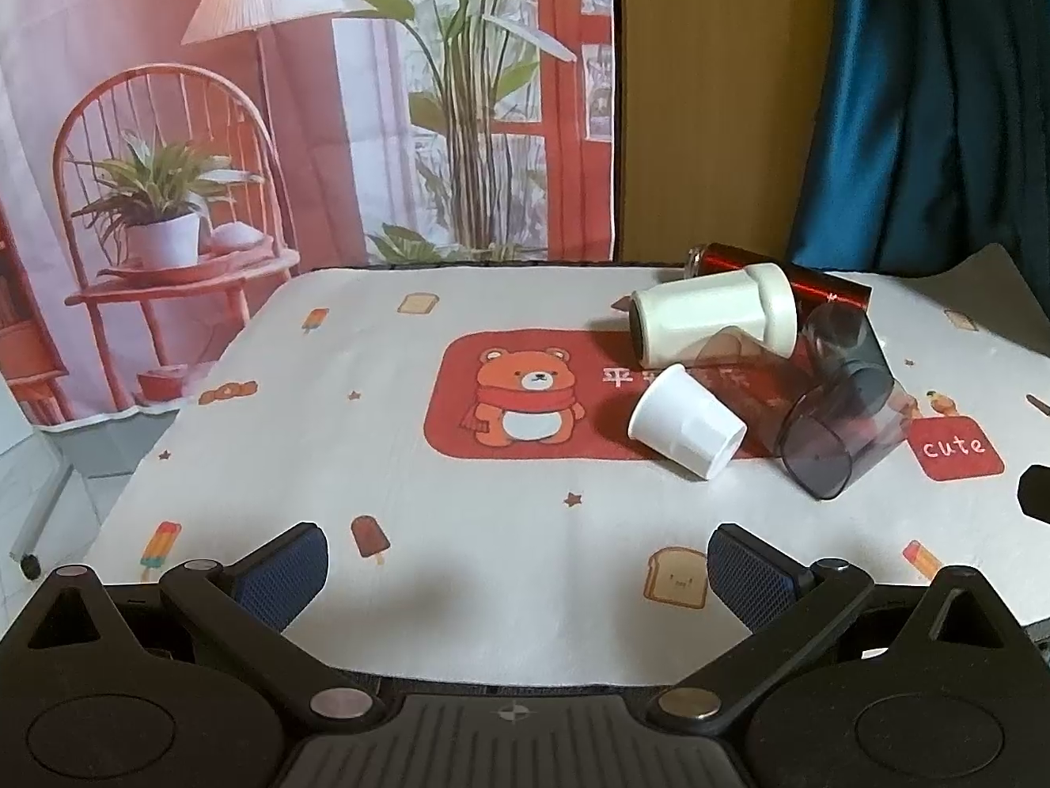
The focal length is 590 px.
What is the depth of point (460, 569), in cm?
35.3
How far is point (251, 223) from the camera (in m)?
0.802
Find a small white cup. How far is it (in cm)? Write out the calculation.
Location: (679, 417)
Endpoints: (645, 392), (727, 461)
Apparent span = sqrt((727 - 645)^2 + (461 - 392)^2) = 107 px
Actual span: about 7.4 cm
Depth = focal length * actual span / apparent span = 590 * 7.4 / 107 = 40.8 cm
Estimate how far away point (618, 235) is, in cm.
88.8
